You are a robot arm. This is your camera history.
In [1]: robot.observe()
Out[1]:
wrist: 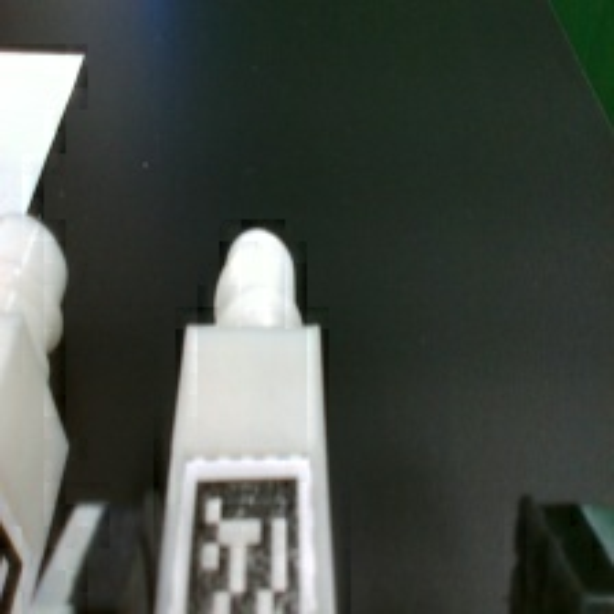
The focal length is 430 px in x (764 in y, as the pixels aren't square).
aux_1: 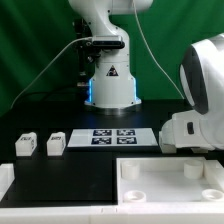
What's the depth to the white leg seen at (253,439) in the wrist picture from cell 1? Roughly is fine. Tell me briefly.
84 mm or so.

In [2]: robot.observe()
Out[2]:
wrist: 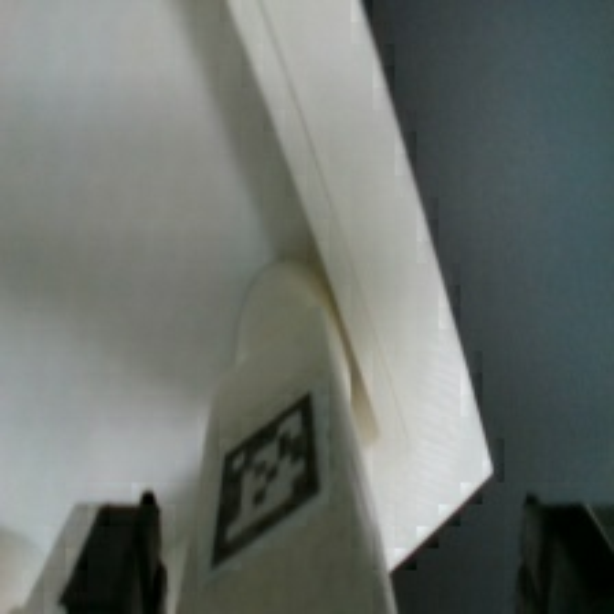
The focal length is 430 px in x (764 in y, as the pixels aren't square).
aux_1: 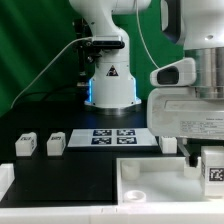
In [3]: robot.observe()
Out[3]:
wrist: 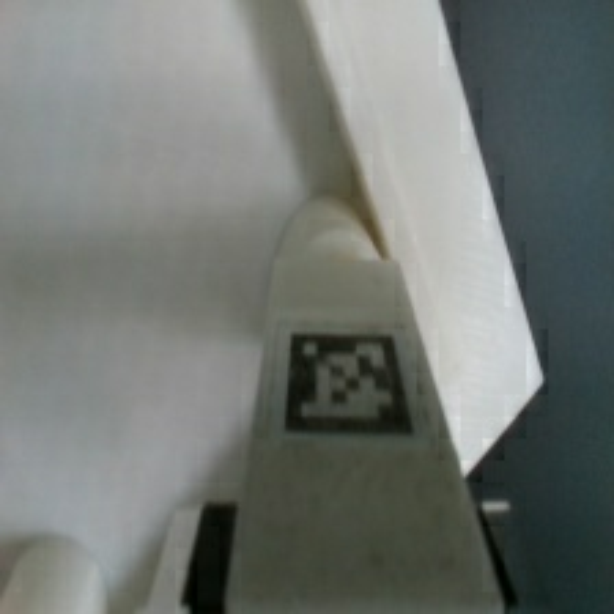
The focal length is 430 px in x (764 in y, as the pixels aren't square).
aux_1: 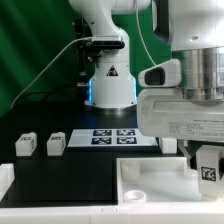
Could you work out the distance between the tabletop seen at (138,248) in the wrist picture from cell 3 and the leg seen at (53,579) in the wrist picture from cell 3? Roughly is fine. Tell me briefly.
Just about 66 mm.

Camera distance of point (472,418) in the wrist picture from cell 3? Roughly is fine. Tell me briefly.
124 mm from the camera.

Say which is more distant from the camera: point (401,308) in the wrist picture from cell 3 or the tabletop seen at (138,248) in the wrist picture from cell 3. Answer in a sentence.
It would be the tabletop seen at (138,248) in the wrist picture from cell 3.

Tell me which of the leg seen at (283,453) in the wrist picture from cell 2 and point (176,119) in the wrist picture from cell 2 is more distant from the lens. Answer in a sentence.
Point (176,119) in the wrist picture from cell 2, it's more distant.

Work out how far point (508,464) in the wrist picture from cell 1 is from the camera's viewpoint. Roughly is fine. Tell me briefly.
About 121 mm from the camera.

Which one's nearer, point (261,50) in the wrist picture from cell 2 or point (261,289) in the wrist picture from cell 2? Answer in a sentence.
Point (261,50) in the wrist picture from cell 2 is closer to the camera.

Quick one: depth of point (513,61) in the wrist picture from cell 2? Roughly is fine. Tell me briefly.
136 mm or so.

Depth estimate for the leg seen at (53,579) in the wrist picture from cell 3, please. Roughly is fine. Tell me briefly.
The depth is 138 mm.

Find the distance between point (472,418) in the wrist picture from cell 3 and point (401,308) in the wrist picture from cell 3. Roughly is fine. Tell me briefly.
~54 mm

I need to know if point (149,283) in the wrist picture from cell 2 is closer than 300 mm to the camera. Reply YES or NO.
YES

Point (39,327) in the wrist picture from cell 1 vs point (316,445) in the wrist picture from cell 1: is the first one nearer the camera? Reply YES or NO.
NO

